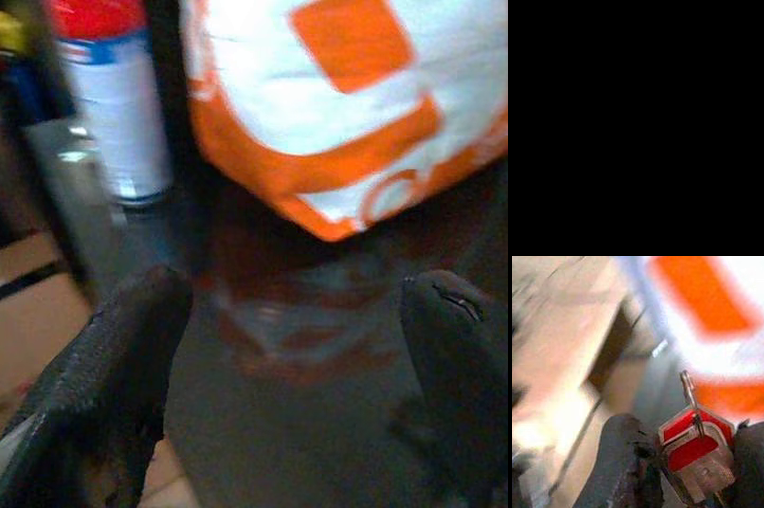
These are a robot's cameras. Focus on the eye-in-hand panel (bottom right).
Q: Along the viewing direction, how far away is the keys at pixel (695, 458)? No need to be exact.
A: About 4 inches.
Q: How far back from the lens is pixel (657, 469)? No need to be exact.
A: About 3 inches.
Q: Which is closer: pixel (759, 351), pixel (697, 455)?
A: Pixel (697, 455).
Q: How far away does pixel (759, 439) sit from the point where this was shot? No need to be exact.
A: About 3 inches.
